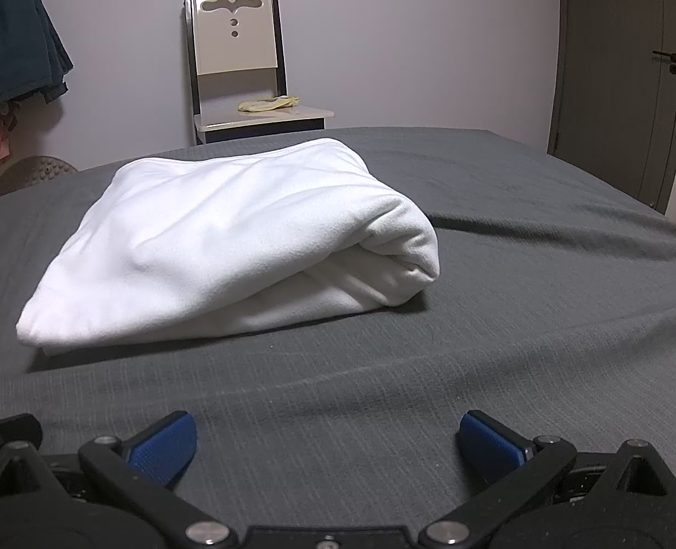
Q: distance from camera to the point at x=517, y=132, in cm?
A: The point at x=517, y=132 sits about 241.6 cm away.
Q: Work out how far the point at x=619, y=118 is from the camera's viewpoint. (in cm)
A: Looks like 184.5 cm.
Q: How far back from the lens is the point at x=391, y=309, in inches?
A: I'd estimate 8.1 in.
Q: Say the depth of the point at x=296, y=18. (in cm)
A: Somewhere near 157.0 cm.
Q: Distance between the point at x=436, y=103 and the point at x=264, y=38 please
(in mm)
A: Best guess: 996 mm.
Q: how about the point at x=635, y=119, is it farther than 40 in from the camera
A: Yes
